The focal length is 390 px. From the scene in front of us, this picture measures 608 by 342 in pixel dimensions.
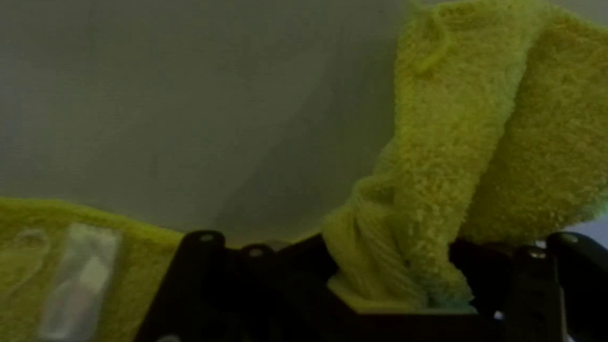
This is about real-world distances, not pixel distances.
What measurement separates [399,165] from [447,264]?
0.106ft

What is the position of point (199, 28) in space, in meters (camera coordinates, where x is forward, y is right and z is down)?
(0.127, -0.035, -0.047)

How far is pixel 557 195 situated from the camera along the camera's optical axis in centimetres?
11.8

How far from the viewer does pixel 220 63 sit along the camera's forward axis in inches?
5.17

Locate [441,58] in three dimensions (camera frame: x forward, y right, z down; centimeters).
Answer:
(12.1, 4.2, -3.5)

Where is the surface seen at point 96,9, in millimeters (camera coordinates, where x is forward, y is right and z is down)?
(121, -65, -51)

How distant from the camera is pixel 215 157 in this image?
142 mm

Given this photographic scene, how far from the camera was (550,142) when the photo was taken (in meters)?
0.119

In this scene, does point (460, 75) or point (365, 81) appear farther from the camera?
point (365, 81)

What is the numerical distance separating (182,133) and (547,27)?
12.2 cm

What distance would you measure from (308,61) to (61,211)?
101 millimetres

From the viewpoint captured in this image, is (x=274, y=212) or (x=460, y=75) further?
(x=274, y=212)

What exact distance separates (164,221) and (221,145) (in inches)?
1.48

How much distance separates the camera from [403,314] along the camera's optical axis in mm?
97

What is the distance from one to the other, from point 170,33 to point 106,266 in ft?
0.277

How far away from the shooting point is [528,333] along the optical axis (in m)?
0.080

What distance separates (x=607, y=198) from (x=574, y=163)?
0.54 inches

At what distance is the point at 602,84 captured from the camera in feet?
0.385

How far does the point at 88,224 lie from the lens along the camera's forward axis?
138 mm

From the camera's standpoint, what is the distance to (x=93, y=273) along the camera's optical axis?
137 mm
